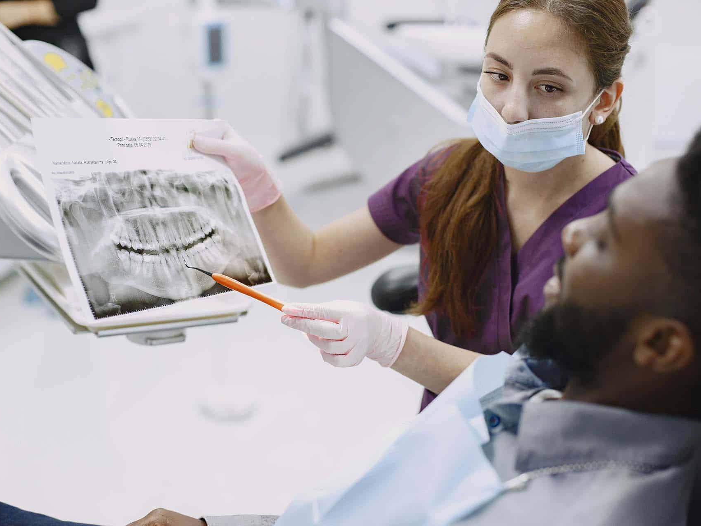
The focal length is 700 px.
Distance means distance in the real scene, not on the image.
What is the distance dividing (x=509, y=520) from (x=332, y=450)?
1.33 m

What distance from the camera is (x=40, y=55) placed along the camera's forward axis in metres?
1.41

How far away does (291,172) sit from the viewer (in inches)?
158

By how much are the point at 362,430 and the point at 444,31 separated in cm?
170

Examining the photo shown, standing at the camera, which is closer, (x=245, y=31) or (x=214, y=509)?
(x=214, y=509)

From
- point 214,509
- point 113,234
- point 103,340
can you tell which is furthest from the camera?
point 103,340

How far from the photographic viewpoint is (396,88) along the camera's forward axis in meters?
2.73

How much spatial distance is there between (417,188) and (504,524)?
0.75 m

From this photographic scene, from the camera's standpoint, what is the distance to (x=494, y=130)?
3.80 ft

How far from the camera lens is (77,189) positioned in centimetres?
99

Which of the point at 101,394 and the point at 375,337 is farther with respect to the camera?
the point at 101,394

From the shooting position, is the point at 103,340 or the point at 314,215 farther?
the point at 314,215

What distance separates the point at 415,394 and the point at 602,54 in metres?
1.44

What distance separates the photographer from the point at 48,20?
234cm

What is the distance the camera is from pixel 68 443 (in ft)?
6.52

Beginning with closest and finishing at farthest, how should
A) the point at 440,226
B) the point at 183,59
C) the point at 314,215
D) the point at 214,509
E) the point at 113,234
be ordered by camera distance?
the point at 113,234, the point at 440,226, the point at 214,509, the point at 314,215, the point at 183,59

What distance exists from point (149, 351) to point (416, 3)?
2.89 m

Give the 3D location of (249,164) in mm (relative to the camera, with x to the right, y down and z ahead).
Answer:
(-175, -171, 1216)

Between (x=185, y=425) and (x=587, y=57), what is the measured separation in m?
1.55

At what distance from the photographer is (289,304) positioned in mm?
1010

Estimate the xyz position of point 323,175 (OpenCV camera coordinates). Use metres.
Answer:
(-0.15, -0.50, 3.98)

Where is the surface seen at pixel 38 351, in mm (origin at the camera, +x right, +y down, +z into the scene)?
(-1059, 302, 2376)

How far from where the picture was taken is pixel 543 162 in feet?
3.80
